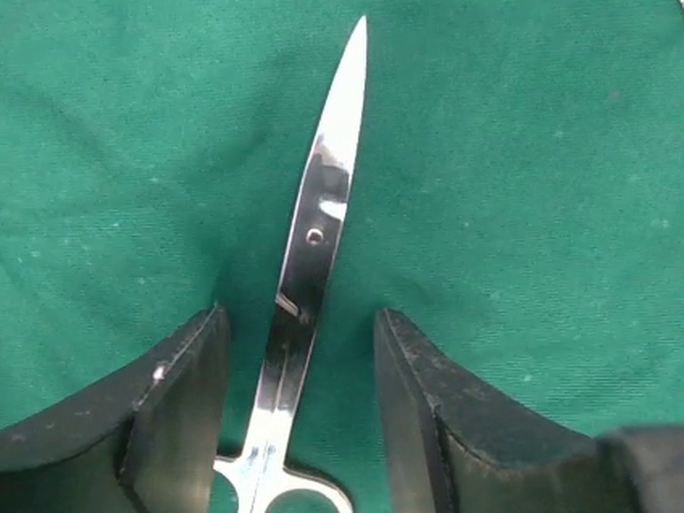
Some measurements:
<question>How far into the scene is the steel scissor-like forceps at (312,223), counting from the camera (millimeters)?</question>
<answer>142 millimeters.</answer>
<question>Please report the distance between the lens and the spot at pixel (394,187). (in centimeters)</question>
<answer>14.0 centimeters.</answer>
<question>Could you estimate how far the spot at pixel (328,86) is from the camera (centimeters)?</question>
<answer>13.4 centimeters.</answer>
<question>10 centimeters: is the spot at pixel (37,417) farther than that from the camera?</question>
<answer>Nope.</answer>
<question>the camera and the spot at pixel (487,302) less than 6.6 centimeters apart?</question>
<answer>Nope.</answer>
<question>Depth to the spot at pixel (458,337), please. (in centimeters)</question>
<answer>15.0 centimeters.</answer>
